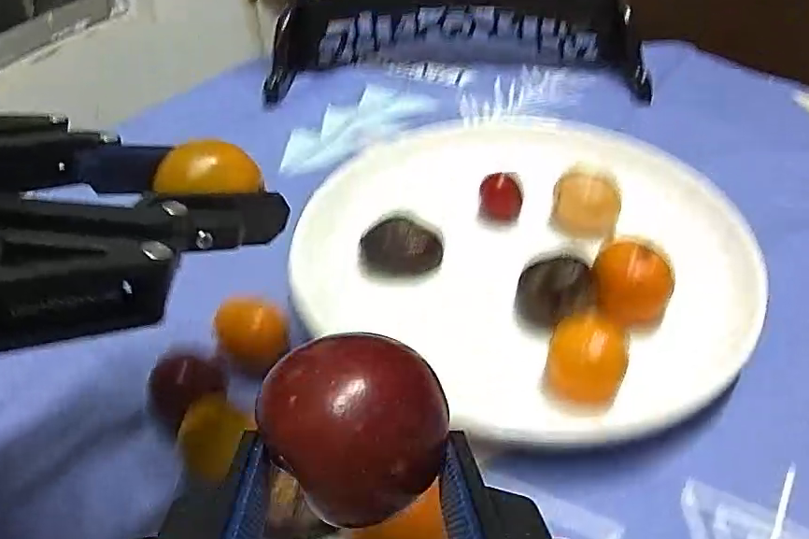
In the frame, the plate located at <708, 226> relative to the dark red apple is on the right.
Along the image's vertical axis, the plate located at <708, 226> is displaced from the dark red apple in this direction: up.
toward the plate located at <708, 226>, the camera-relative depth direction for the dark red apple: farther
